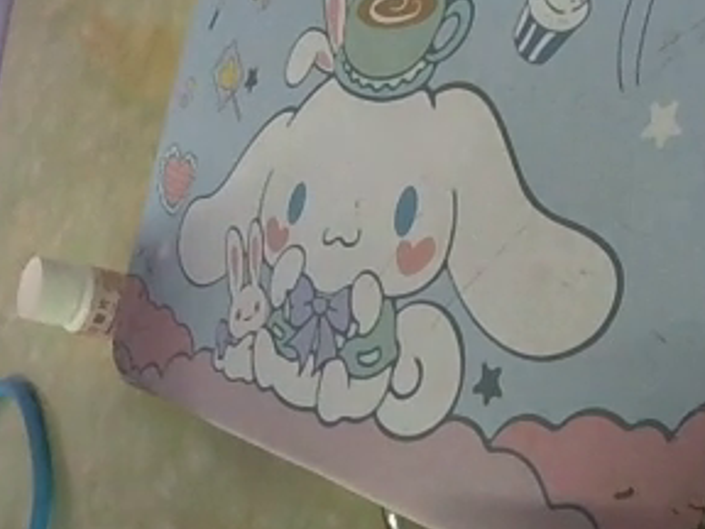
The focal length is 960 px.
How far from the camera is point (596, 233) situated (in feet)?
0.40

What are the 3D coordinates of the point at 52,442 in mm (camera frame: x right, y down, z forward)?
(-146, 87, 470)

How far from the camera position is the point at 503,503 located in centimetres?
12.5

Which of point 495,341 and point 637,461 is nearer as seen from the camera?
point 637,461

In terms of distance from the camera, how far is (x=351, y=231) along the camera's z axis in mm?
168

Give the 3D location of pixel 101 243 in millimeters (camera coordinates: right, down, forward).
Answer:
(-122, -10, 474)

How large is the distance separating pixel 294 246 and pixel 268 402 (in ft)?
0.10

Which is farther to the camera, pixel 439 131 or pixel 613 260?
pixel 439 131

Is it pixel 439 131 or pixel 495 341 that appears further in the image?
pixel 439 131

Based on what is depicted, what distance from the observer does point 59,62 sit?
0.60 metres

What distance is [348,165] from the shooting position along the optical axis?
0.569 ft

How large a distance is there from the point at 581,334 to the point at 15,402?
0.46 meters

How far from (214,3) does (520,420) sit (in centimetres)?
15.0

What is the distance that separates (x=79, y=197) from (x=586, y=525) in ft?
1.45

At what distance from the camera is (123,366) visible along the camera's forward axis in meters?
0.23

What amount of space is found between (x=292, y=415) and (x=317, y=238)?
3.2 cm

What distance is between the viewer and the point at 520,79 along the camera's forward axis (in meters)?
0.14

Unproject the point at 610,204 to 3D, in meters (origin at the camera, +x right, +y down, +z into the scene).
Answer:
(0.033, -0.008, 0.122)

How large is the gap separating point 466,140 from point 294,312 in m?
0.05

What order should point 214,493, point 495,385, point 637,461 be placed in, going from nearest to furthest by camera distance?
point 637,461, point 495,385, point 214,493

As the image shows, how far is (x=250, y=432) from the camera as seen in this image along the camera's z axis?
0.18 m

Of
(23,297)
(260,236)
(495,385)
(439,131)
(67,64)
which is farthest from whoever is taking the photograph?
(67,64)

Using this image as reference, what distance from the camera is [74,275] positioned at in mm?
383
